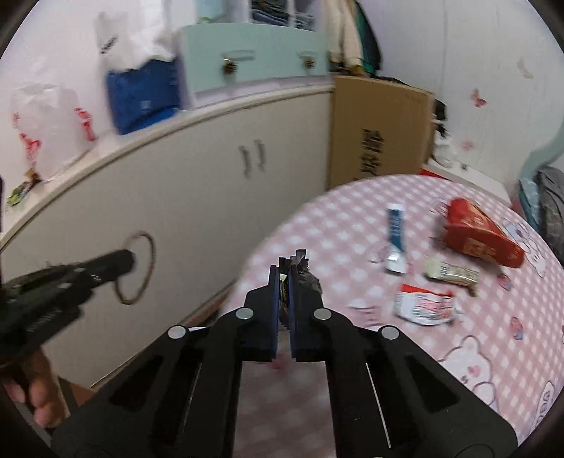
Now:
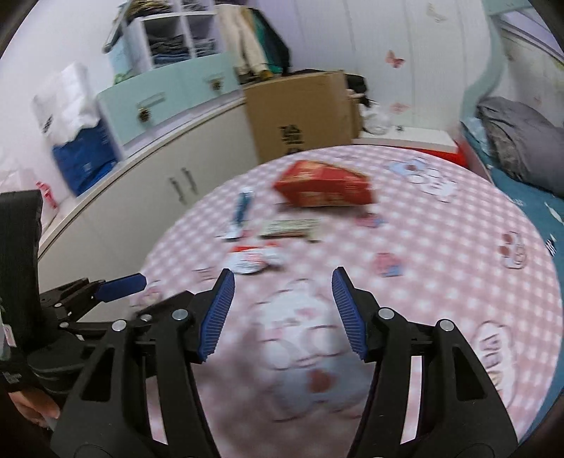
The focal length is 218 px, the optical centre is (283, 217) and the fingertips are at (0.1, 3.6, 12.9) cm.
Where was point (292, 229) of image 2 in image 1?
[464, 279]
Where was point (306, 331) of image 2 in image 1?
[474, 387]
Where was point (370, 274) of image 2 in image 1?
[509, 336]
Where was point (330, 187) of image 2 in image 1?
[495, 243]
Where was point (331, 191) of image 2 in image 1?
[491, 247]
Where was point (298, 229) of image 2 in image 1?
[468, 280]
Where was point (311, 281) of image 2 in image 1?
[475, 338]
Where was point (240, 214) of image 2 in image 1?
[400, 240]
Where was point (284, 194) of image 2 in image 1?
[449, 232]
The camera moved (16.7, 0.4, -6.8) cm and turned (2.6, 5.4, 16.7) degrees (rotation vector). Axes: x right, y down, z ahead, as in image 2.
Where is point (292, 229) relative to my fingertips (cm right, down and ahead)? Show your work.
Match in image 1: (464, 279)
Lens distortion: too large to triangulate
Depth ≈ 24.7 cm
Right of the camera = (x - centre x) · depth / focal length = (292 - 283) · 24.7 / 218 = 1.0 cm
Down from the camera = (y - centre y) · depth / focal length = (229 - 217) · 24.7 / 218 = 1.4 cm
From the fingertips = (right, down, depth) - fingertips = (1.0, 1.4, 24.7) - (0.1, 3.6, 12.9) = (0.9, -2.2, 11.8) cm
If I closed now, would that point be between the fingertips? no
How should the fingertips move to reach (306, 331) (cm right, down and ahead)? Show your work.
Match in image 1: (474, 387)
Lens distortion: too large to triangulate
Depth ≈ 15.9 cm
Right of the camera ≈ 1.9 cm
Down from the camera ≈ 9.3 cm
From the fingertips = (right, down, depth) - fingertips = (1.9, 9.3, 15.9) - (0.1, 3.6, 12.9) = (1.8, 5.7, 3.0) cm
If I closed now, would that point be between the fingertips? no
